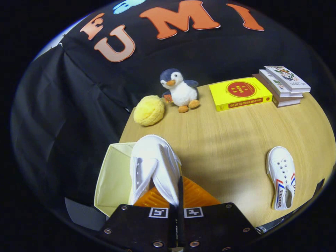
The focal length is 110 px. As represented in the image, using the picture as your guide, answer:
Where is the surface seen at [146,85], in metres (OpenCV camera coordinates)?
(-0.163, -0.351, 0.811)

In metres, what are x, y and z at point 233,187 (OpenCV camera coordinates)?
(0.183, 0.199, 0.240)

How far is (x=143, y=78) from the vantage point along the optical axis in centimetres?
75.2

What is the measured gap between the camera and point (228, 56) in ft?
1.519

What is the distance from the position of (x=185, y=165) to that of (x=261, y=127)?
0.314m

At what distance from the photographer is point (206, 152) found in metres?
0.358

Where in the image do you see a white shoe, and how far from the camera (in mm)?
(153, 167), 119 mm

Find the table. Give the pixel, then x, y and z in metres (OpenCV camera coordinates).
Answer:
(228, 139), at (0.204, 0.053, 0.349)

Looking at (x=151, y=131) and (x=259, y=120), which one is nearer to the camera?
(x=259, y=120)

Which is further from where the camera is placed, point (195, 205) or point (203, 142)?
point (203, 142)

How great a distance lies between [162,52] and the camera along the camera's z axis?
0.553m

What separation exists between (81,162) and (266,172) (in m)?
1.119

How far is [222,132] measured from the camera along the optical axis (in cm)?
37.7

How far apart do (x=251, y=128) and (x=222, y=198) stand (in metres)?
0.286

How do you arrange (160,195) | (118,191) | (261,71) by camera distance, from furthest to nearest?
(261,71) → (118,191) → (160,195)

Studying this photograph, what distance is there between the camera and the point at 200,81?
66.9cm

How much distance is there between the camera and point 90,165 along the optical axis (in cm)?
76.4

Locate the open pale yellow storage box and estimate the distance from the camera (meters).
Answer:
(112, 174), 0.324 meters

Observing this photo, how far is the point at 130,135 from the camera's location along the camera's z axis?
0.632 metres

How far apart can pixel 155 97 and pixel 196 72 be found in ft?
1.062
